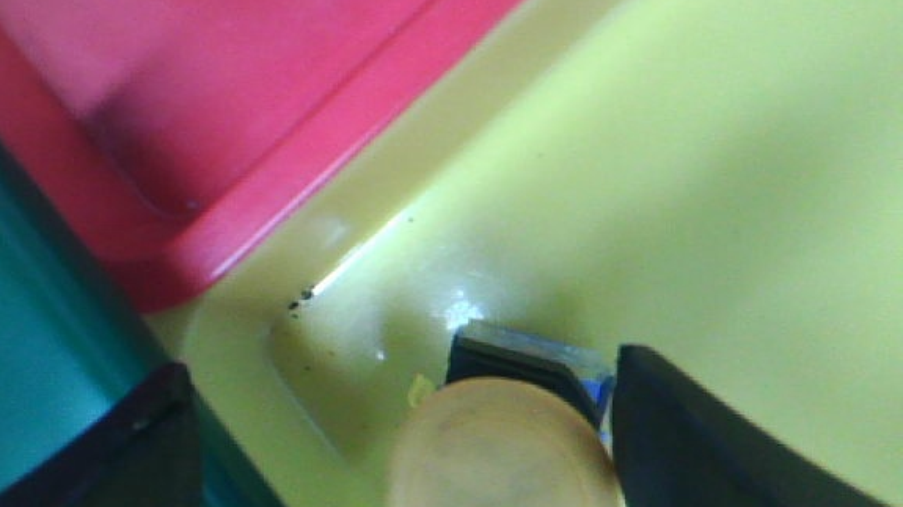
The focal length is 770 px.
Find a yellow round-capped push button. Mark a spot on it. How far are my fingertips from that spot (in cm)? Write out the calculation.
Where the fingertips would meet: pixel (415, 415), depth ≈ 11.7 cm
Yellow round-capped push button: pixel (504, 485), depth ≈ 11.2 cm
Forward = object depth − fingertip depth = 11.2 − 11.7 = -0.5 cm
Right of the fingertips ≈ 1.3 cm
Down from the fingertips ≈ 0.9 cm
Distance = √(forward² + right² + down²) = √((-0.5)² + 1.3² + 0.9²) = 1.7 cm
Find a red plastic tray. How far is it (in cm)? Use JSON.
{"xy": [354, 18], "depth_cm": 20.8}
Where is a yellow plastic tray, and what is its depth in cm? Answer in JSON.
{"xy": [731, 143], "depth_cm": 19.2}
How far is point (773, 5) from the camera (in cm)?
19.2
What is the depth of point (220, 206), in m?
0.18
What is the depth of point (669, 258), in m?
0.19
